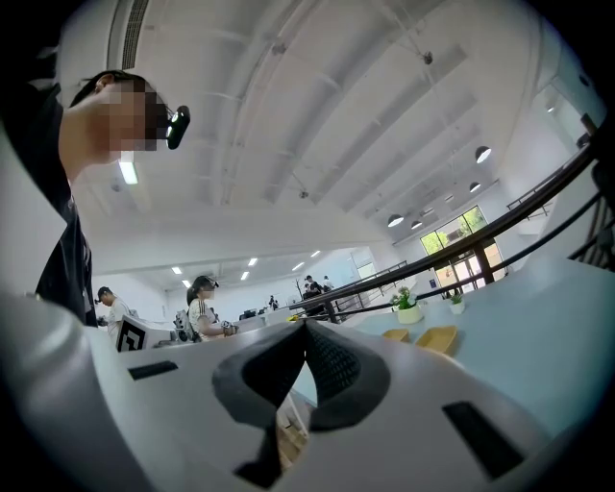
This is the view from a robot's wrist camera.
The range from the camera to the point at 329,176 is 3.59 m.
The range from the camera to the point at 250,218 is 3.10 m.
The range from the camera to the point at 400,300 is 0.64 m.
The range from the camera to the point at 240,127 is 1.55 m.
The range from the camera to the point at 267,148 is 2.30 m.
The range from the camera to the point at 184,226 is 2.27 m.
